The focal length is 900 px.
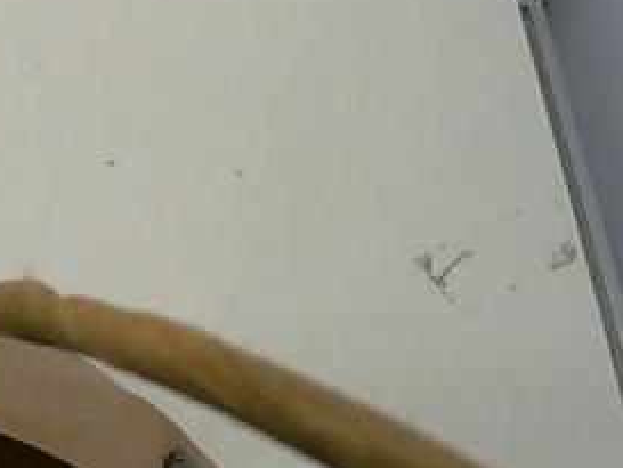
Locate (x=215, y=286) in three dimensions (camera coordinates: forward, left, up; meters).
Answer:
(0.503, 0.054, -0.029)

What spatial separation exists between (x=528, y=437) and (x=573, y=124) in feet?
0.784

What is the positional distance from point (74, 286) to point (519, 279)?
0.262 metres

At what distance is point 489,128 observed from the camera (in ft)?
2.004

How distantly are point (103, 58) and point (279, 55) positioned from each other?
0.372ft

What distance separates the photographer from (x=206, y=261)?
510 millimetres

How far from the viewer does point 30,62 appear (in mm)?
550

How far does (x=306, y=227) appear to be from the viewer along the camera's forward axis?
538 millimetres

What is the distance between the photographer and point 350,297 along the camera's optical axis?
0.522 m

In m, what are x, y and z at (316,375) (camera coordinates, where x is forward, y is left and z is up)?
(0.490, -0.002, -0.077)

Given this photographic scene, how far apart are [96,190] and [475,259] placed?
0.228 meters

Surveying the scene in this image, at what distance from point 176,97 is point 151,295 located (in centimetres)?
13.8

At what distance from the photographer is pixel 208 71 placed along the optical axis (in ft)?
1.901

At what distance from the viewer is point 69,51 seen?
0.561 meters

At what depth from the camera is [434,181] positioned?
22.78 inches

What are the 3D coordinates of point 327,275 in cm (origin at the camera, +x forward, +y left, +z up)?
(52.5, -0.8, -2.4)

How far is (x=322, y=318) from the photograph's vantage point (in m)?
0.510

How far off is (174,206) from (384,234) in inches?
4.95
